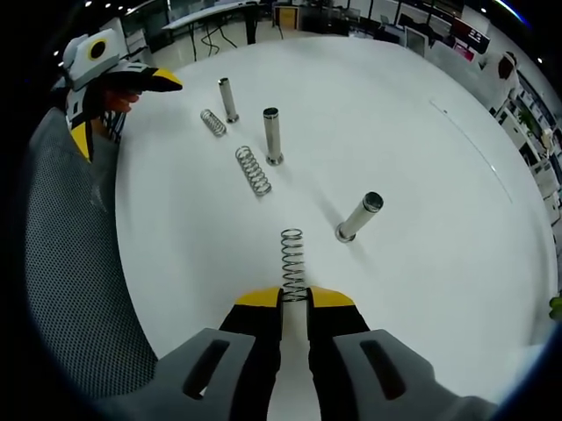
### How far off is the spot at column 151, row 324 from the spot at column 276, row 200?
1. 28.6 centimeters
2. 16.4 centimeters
2

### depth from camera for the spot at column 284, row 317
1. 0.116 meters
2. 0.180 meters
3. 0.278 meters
1

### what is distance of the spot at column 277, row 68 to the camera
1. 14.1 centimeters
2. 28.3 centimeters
2

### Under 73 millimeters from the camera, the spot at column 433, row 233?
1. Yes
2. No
2

